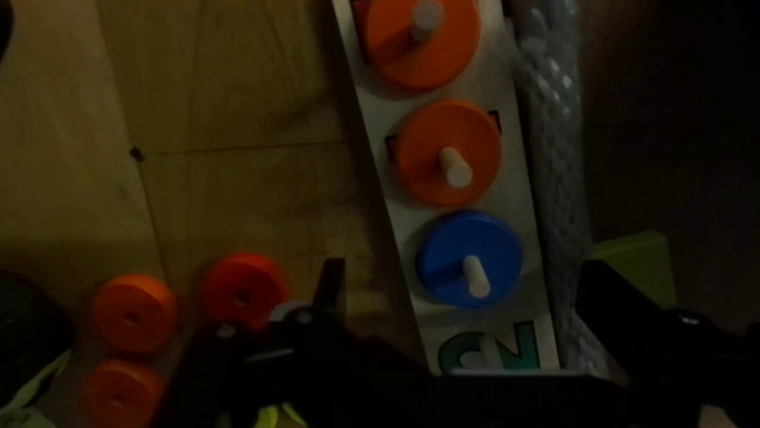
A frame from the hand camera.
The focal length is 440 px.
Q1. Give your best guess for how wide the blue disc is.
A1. 1.5 inches

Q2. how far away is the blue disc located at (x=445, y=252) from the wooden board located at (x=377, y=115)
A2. 2.2 inches

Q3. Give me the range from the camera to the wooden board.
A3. 6.1 inches

